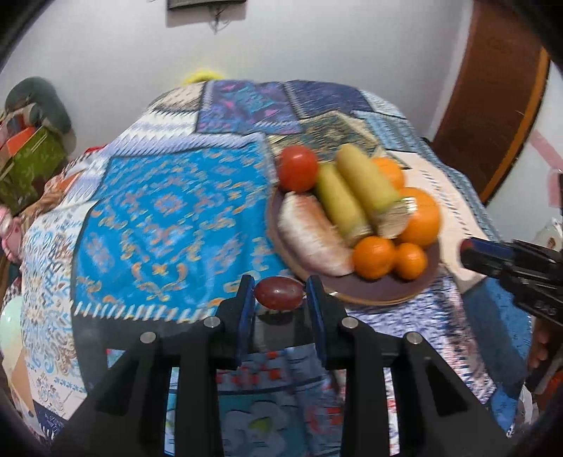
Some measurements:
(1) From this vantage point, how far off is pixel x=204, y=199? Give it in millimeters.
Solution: 224 mm
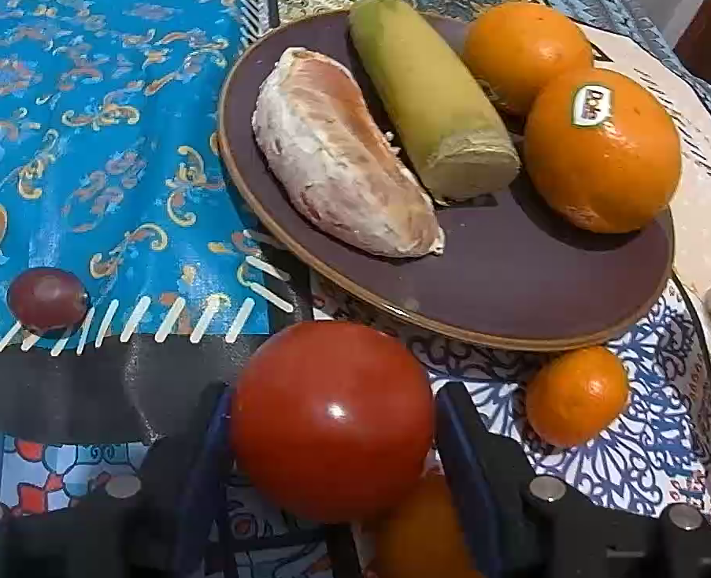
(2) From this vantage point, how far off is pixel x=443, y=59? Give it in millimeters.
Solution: 172 mm
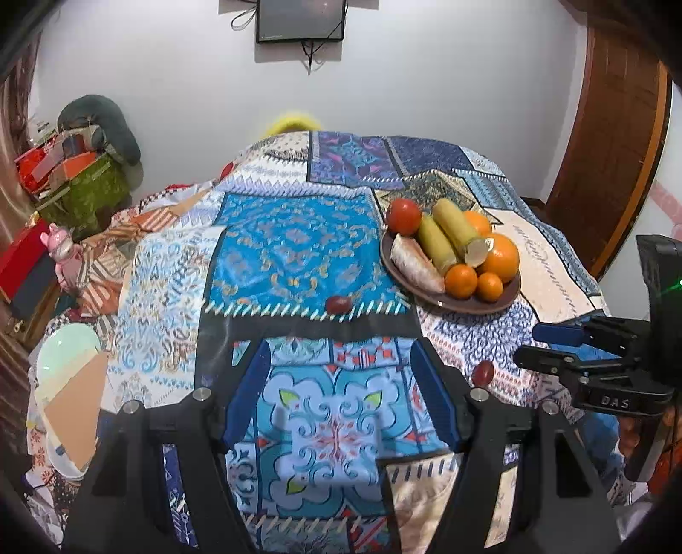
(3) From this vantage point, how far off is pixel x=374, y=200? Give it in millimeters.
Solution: 448 mm
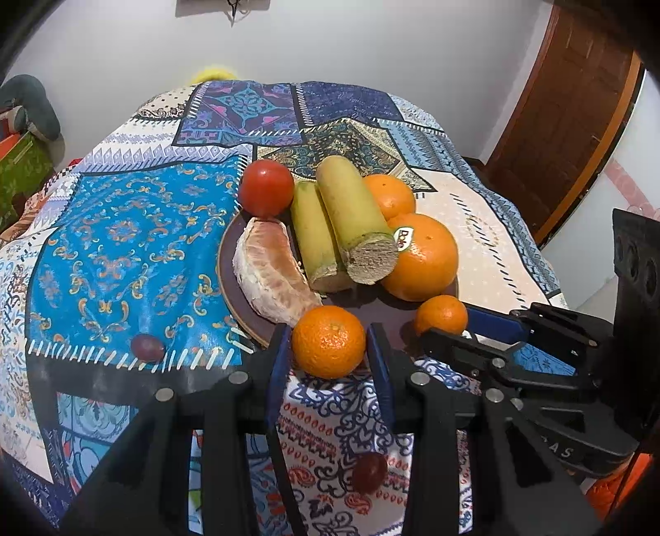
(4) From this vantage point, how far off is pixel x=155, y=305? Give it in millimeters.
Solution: 152 mm
